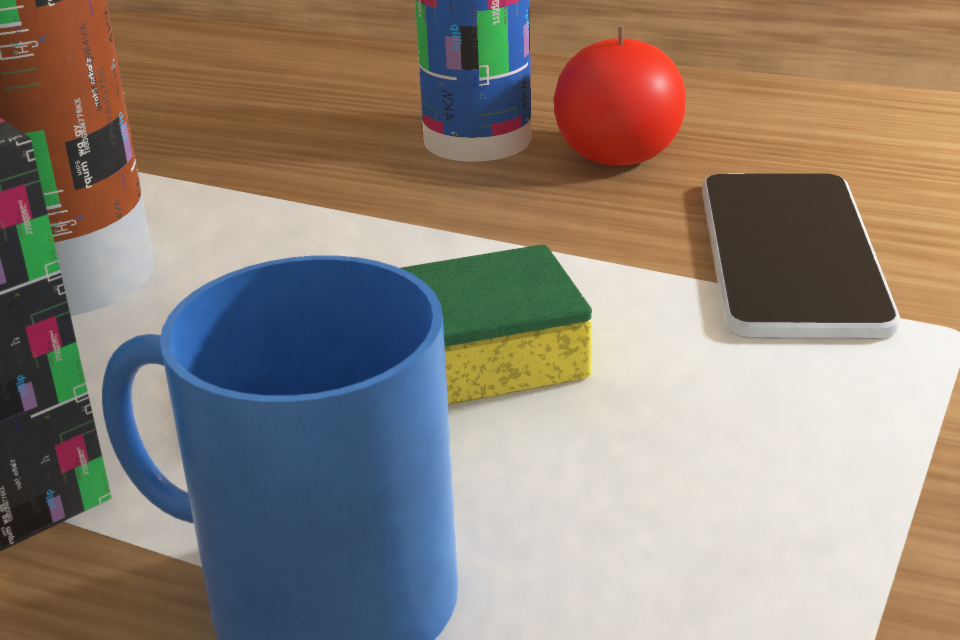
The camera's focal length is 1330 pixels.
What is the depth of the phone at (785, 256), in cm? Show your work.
Actual size ≈ 7.8 cm
Edge pixels: (713, 257), (875, 255)
Size in pixels = √((875 − 713)² + (257 − 255)²) = 162 px
Distance = focal length × actual size / size in pixels = 1330 × 7.8 / 162 = 64.0 cm
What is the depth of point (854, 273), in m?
0.631
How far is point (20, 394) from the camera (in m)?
0.472
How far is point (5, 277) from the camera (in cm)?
45.1
